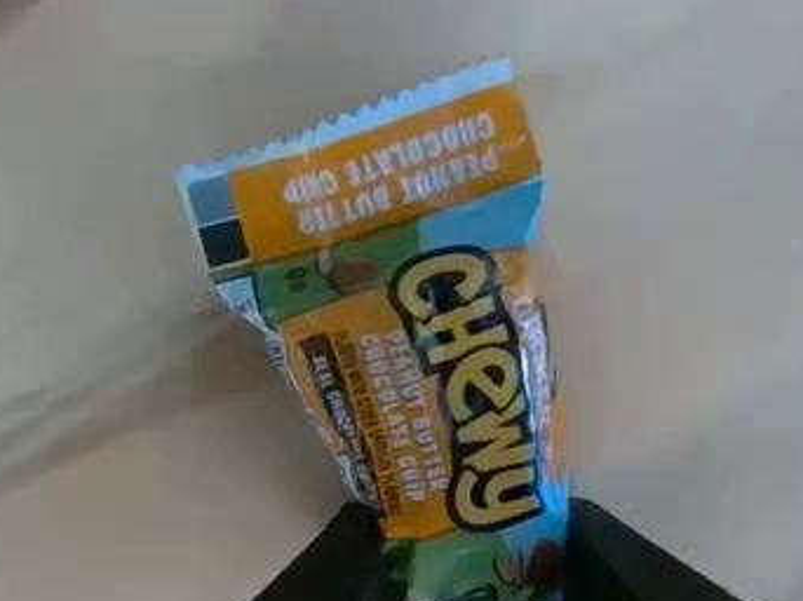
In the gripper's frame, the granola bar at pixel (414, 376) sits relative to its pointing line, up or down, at 2.9 cm up.
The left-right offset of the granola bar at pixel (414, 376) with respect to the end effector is 0.8 cm to the left.
